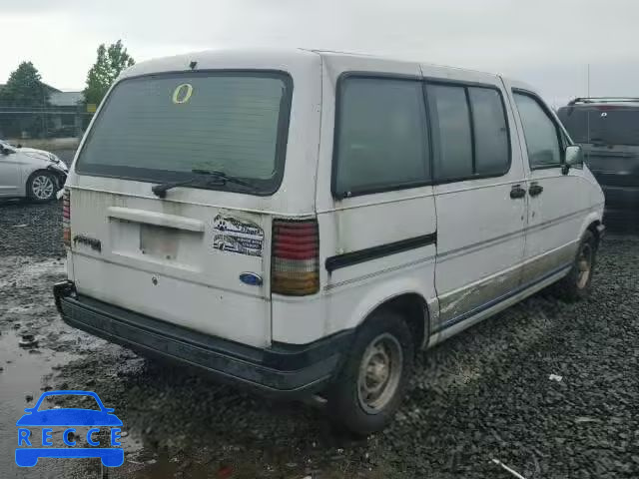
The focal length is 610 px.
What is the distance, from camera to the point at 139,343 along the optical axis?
10.9ft

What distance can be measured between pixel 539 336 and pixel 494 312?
827mm

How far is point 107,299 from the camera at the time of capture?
361 cm

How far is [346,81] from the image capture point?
312cm

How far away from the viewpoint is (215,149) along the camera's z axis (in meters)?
3.13

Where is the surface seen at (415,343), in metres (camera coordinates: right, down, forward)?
(0.60, 0.65, 3.82)

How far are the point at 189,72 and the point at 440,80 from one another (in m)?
1.54

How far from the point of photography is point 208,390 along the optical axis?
396 centimetres

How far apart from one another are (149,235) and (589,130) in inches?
297

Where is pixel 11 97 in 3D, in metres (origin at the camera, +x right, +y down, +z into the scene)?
(-21.54, -9.95, 42.72)

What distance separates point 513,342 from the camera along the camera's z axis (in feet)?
16.3

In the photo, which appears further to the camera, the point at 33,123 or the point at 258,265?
the point at 33,123

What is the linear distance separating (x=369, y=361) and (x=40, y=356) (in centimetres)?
262

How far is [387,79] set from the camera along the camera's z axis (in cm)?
340

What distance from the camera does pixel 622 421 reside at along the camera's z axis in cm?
371

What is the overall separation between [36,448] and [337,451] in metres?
1.66

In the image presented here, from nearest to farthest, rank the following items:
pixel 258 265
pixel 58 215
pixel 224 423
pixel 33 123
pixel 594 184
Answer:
pixel 258 265 → pixel 224 423 → pixel 594 184 → pixel 58 215 → pixel 33 123

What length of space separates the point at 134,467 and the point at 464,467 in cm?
173

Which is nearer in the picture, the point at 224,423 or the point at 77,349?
the point at 224,423

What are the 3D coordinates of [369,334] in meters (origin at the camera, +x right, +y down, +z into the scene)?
(0.27, 0.52, 3.31)

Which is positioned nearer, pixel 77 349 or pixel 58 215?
pixel 77 349

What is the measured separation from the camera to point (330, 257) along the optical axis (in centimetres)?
293

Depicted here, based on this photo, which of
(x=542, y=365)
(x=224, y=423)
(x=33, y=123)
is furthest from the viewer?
(x=33, y=123)
